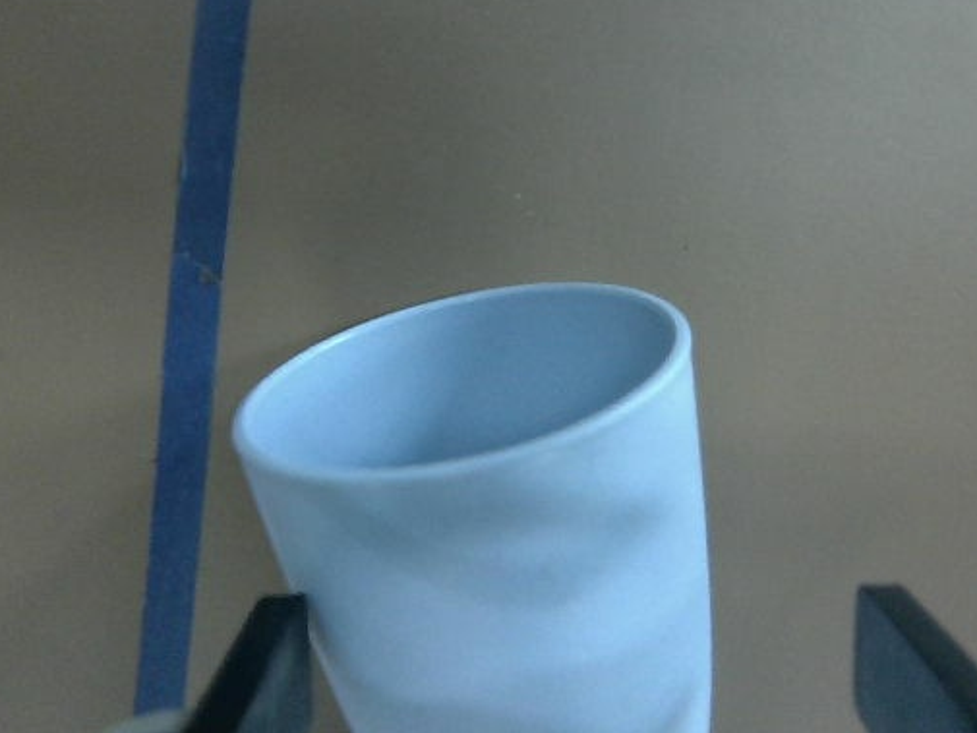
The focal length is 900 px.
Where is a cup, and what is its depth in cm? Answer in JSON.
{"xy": [505, 536], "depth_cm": 13.2}
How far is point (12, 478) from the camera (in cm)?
17.6
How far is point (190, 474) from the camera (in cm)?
18.5
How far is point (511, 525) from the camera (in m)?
0.13
